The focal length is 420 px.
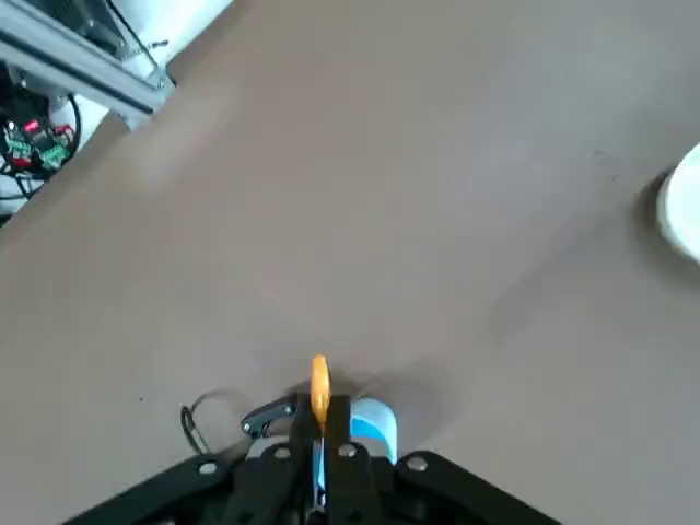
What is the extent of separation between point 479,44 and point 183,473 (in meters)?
0.46

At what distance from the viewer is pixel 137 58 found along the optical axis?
50.5cm

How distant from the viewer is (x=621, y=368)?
0.40 m

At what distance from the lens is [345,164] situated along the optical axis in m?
0.45

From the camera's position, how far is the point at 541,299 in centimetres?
41.3

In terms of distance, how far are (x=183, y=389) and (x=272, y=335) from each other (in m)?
0.13

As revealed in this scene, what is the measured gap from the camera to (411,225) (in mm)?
440

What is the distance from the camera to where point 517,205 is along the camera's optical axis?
1.370 feet

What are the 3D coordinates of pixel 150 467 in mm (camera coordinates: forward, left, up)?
(503, 241, -243)

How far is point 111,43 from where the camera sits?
493mm

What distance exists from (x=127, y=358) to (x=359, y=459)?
0.49 m

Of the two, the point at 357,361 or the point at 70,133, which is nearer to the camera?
the point at 357,361

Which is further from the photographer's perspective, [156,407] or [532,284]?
[156,407]

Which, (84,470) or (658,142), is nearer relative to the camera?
(658,142)

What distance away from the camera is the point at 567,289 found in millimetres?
408

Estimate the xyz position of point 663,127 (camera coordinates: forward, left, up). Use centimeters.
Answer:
(39.1, -29.0, 12.7)

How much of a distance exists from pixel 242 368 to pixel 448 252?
0.26m
